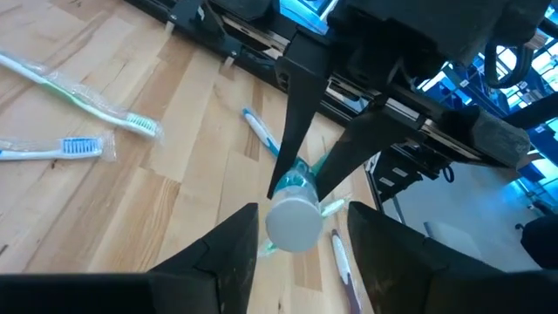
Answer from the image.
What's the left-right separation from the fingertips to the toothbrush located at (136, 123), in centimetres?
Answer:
left by 15.9 centimetres
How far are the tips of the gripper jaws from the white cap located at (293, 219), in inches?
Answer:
approximately 0.3 inches
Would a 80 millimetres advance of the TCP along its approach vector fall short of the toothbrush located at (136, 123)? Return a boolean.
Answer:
true
